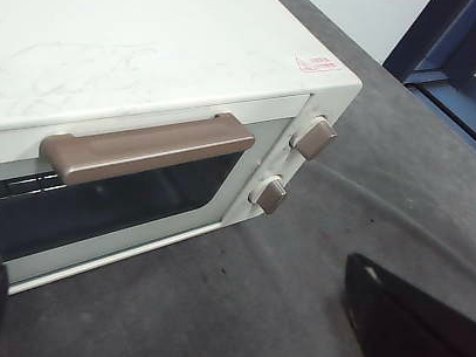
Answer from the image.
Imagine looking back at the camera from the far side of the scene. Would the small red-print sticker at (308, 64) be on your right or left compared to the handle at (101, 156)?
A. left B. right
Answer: A
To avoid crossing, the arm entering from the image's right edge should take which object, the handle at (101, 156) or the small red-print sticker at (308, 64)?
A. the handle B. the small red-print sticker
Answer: B
